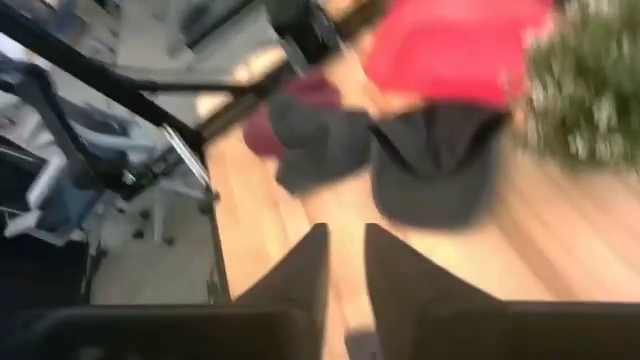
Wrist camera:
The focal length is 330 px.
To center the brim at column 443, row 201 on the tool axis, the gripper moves 172 millimeters to the right and 134 millimeters down.
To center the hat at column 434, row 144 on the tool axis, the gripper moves 172 millimeters to the right and 66 millimeters down.
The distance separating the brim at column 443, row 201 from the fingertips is 399 millimeters.
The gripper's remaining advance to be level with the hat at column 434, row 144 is 399 millimeters.
